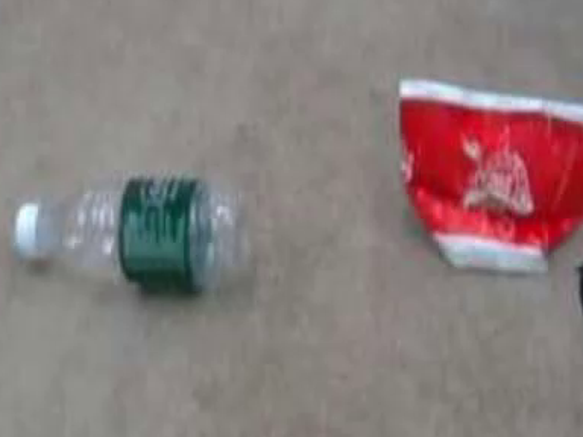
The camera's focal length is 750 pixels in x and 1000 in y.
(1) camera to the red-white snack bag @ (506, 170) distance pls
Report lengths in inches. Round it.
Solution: around 21 in
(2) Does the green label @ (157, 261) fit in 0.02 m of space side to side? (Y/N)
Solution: N
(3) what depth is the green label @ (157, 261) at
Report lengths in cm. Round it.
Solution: around 52 cm
